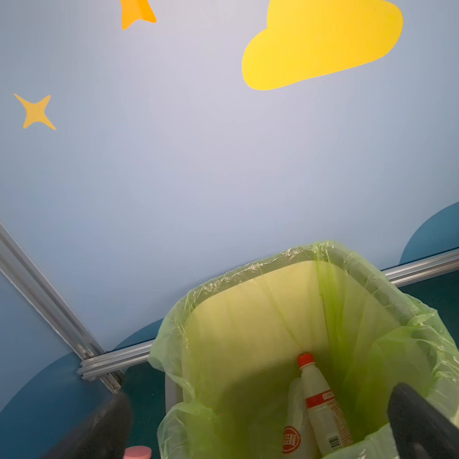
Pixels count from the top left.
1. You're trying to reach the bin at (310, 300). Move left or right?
Pretty sure it's right.
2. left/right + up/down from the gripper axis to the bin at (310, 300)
Move the gripper 9.0 centimeters right and 15.3 centimeters down.
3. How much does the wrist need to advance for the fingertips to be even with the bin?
Still 26.4 centimeters.
